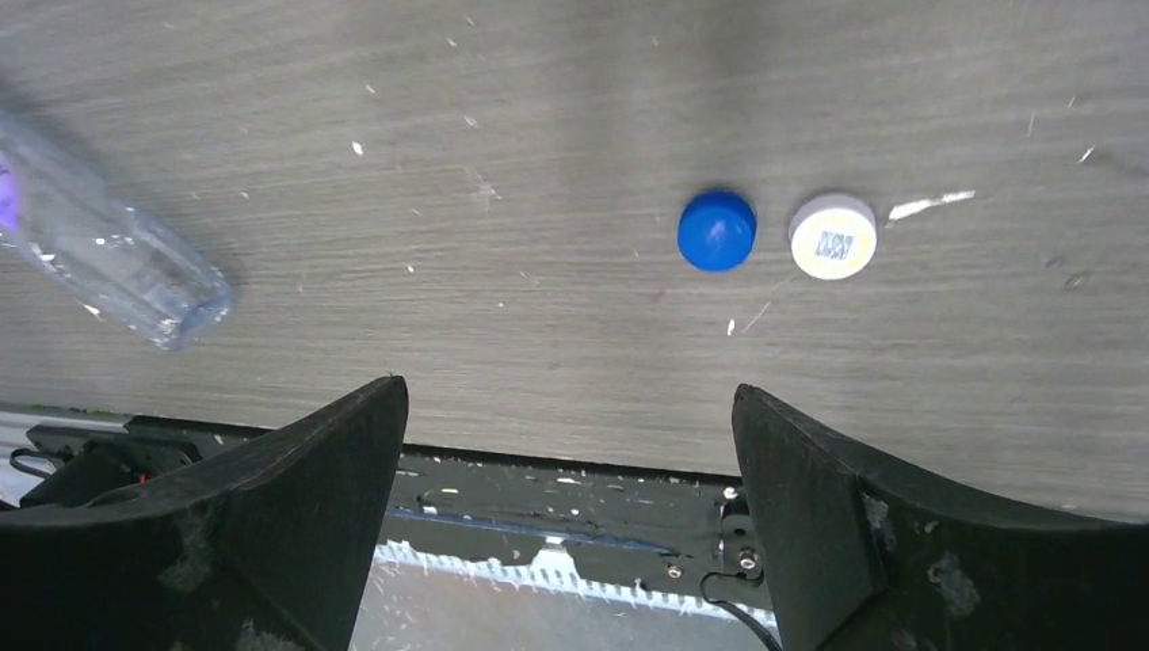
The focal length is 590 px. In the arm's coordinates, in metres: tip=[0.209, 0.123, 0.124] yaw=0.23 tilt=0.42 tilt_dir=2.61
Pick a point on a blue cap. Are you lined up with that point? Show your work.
Blue cap: pixel (720, 224)
Spot straight below the gripper: (657, 215)
Error right in the picture ≈ 0.026 m
Error up in the picture ≈ 0.005 m
Picture right, in the arm's axes = (cos(yaw), sin(yaw)) = (cos(0.23), sin(0.23)) = (0.974, 0.228)
Picture up, in the arm's axes = (-sin(yaw), cos(yaw)) = (-0.228, 0.974)
Move = error right * picture right + error up * picture up = 0.026 * (0.974, 0.228) + 0.005 * (-0.228, 0.974) = (0.024, 0.011) m
Goal = tip + move = (0.209, 0.123) + (0.024, 0.011) = (0.233, 0.134) m
Length of the move = sqrt(0.024^2 + 0.011^2) = 0.026 m
Lined up (within 0.02 m)? 0.026 >= 0.02, so no
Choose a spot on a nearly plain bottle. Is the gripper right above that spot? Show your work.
Nearly plain bottle: pixel (141, 278)
Spot straight below the gripper: (657, 215)
Error right in the picture ≈ -0.259 m
Error up in the picture ≈ -0.052 m
Picture right, in the arm's axes = (cos(yaw), sin(yaw)) = (cos(0.23), sin(0.23)) = (0.974, 0.228)
Picture up, in the arm's axes = (-sin(yaw), cos(yaw)) = (-0.228, 0.974)
Move = error right * picture right + error up * picture up = -0.259 * (0.974, 0.228) + (-0.052) * (-0.228, 0.974) = (-0.240, -0.110) m
Goal = tip + move = (0.209, 0.123) + (-0.240, -0.110) = (-0.031, 0.013) m
Length of the move = sqrt((-0.240)^2 + (-0.110)^2) = 0.264 m
Lined up (within 0.02 m)? 0.264 >= 0.02, so no
